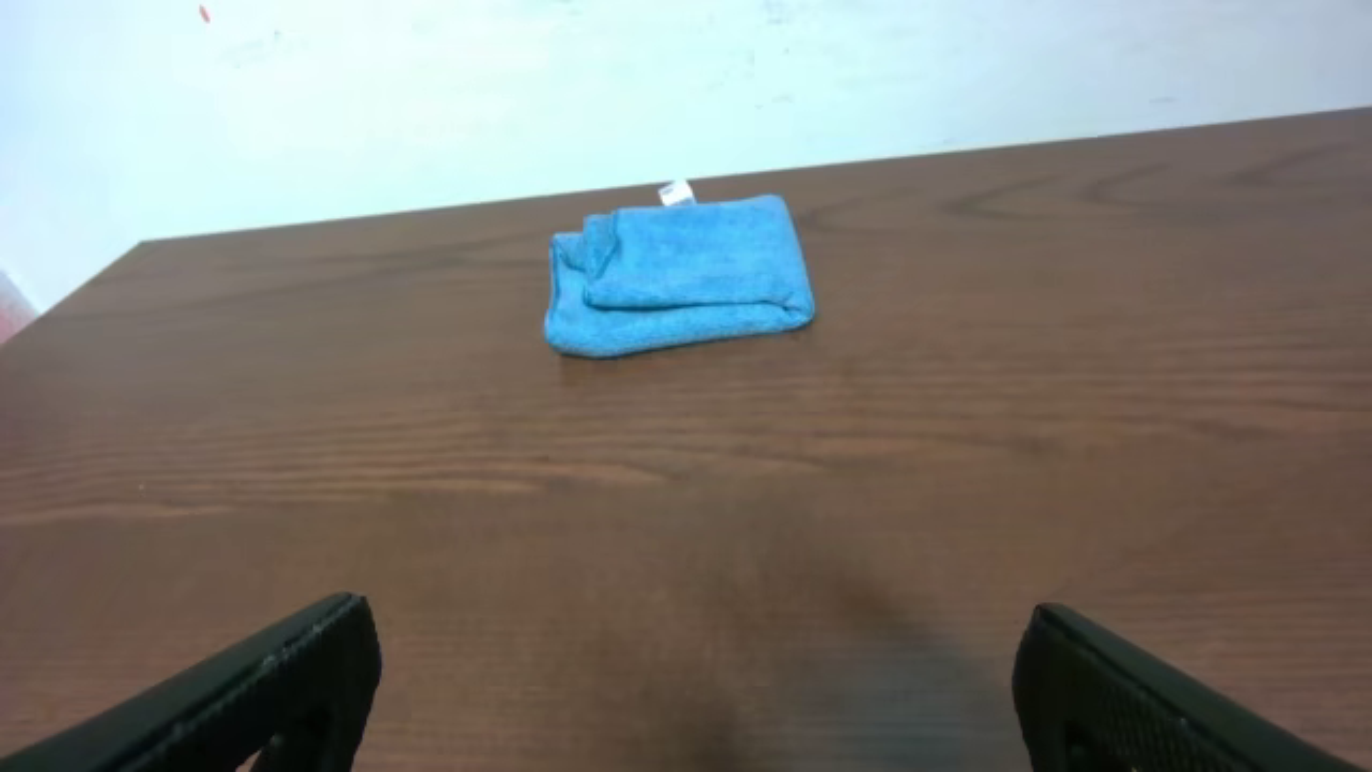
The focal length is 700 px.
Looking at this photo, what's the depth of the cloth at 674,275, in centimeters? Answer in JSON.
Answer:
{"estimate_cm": 42.1}
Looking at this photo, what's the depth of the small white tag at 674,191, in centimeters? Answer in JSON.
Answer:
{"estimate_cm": 49.9}
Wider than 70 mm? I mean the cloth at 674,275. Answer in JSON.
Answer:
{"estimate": true}
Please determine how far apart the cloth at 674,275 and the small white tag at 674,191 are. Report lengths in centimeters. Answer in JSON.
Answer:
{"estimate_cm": 10.6}
